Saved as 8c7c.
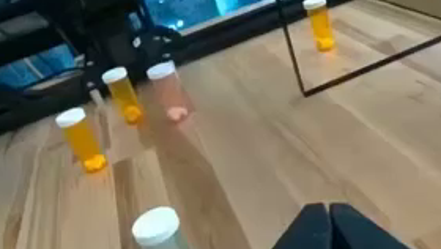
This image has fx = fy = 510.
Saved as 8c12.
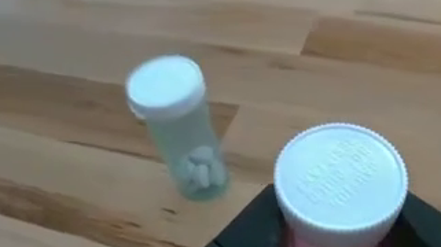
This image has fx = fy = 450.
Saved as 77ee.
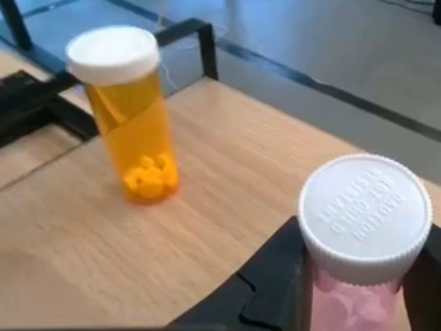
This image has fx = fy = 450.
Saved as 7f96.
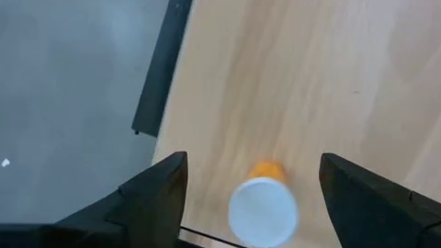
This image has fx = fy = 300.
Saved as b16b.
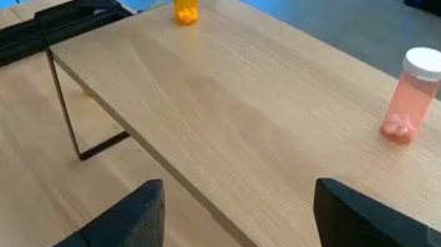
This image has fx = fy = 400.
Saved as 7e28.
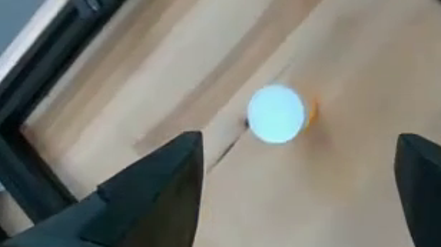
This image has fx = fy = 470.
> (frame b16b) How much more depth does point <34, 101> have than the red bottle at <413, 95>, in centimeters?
Around 27.1cm.
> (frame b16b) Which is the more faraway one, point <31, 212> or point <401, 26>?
Point <401, 26>.
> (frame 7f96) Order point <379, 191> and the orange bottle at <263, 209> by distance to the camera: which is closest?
Point <379, 191>.
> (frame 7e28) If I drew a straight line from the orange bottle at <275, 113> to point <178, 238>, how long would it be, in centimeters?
Around 12.5cm.
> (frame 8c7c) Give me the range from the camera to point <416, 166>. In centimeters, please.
Around 35.9cm.
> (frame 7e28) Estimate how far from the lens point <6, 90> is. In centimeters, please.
Around 30.0cm.
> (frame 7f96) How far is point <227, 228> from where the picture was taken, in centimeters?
Around 17.8cm.
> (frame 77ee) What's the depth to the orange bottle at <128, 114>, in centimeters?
Around 15.7cm.
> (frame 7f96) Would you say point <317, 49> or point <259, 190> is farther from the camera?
Point <317, 49>.
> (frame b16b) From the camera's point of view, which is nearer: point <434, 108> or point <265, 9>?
Point <434, 108>.
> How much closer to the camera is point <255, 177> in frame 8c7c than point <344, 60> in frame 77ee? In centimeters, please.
169.4cm.
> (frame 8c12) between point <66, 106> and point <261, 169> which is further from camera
Point <66, 106>.
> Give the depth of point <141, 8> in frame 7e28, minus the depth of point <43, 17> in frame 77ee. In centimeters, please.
-239.5cm.
